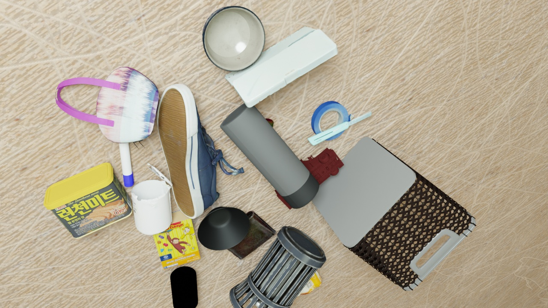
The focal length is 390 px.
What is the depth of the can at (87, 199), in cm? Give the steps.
Edges: (55, 216), (123, 185)
True span ≈ 14.7 cm
Apparent span = √((123 - 55)² + (216 - 185)²) = 75 px
Depth = focal length · true span / apparent span = 390 · 14.7 / 75 = 76.4 cm
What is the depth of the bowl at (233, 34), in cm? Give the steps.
Edges: (233, 6), (233, 71)
True span ≈ 12.2 cm
Apparent span = 71 - 6 = 65 px
Depth = focal length · true span / apparent span = 390 · 12.2 / 65 = 73.2 cm
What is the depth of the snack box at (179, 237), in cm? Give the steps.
Edges: (173, 212), (187, 263)
True span ≈ 12.2 cm
Apparent span = √((187 - 173)² + (263 - 212)²) = 53 px
Depth = focal length · true span / apparent span = 390 · 12.2 / 53 = 89.8 cm
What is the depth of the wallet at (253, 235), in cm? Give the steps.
Edges: (263, 220), (233, 254)
True span ≈ 11.5 cm
Apparent span = √((263 - 233)² + (254 - 220)²) = 45 px
Depth = focal length · true span / apparent span = 390 · 11.5 / 45 = 99.7 cm
